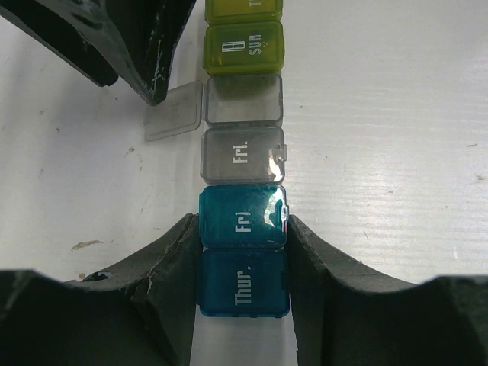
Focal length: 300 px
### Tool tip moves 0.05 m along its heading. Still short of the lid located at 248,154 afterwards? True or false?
false

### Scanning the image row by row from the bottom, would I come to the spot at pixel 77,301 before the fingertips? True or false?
true

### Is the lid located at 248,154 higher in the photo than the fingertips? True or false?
true

